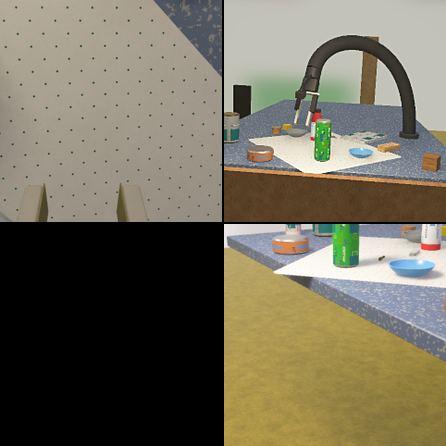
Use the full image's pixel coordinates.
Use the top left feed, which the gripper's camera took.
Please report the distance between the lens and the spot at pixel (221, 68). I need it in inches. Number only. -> 8.4
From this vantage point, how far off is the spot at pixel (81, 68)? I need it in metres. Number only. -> 0.187
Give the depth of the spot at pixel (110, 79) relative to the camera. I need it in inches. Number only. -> 7.6
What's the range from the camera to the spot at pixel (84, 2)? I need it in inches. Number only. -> 7.1
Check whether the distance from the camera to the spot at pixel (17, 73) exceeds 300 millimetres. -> nope
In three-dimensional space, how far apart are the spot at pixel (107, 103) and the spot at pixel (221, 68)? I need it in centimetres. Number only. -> 10.5
